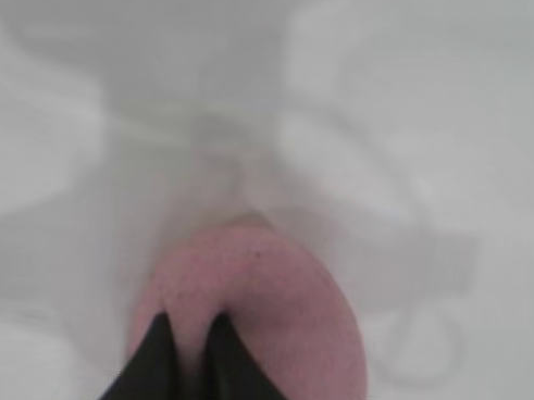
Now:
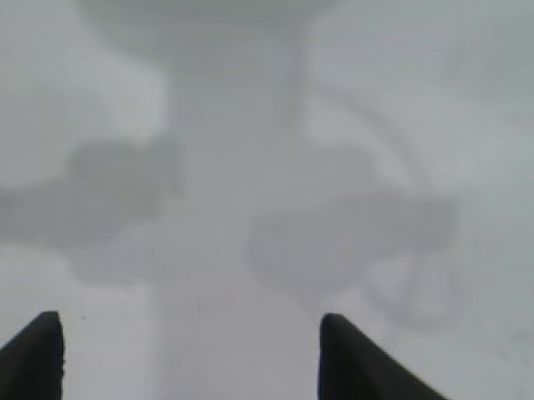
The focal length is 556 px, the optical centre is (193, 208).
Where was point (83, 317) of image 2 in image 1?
out of view
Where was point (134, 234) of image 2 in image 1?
hidden
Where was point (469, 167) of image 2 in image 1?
out of view
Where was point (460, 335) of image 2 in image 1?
out of view
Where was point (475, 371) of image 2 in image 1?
out of view
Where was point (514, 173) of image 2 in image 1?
out of view
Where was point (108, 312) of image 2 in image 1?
out of view
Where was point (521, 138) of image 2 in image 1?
out of view
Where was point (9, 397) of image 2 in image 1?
on the gripper
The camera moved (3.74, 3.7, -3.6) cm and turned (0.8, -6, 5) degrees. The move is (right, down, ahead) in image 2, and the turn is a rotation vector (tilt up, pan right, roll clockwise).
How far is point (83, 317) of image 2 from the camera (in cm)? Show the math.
Match in image 1: out of view, so can't triangulate
Depth ~ 24.1 cm
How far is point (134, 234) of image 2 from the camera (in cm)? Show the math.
Match in image 1: hidden, so can't triangulate
Depth ~ 22.9 cm
